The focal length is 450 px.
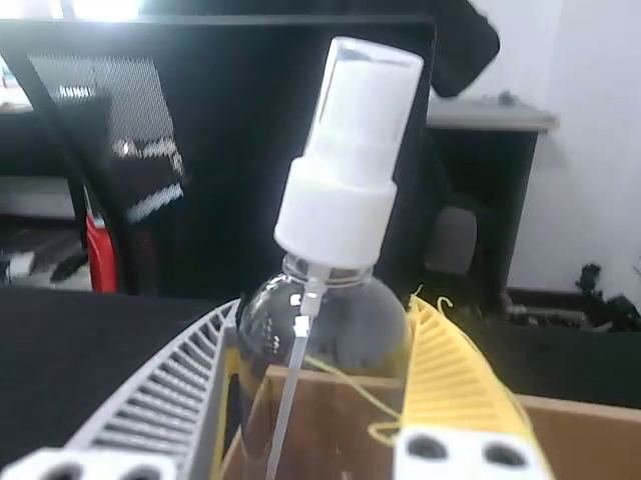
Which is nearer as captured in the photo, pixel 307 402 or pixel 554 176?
pixel 307 402

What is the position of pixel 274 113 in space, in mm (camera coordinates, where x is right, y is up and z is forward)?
(-34, 120, 454)

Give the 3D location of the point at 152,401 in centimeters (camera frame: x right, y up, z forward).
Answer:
(-3.0, -3.2, 8.8)

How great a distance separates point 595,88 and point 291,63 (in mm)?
1127

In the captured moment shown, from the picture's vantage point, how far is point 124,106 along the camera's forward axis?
1.644 feet

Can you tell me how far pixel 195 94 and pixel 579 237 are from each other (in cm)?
125.4

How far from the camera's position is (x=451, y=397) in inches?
3.58

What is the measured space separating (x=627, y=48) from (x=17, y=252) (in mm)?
2406

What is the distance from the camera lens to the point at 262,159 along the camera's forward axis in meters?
0.48

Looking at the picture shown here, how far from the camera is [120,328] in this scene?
0.919 feet

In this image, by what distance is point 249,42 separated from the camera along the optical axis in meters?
0.42

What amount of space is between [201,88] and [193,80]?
11 mm

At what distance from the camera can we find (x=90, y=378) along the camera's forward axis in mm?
239

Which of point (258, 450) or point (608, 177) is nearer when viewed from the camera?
point (258, 450)

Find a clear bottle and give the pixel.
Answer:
(341, 335)

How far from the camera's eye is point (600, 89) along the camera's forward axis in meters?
1.20

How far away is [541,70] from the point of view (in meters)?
1.26

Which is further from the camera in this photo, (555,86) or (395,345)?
(555,86)
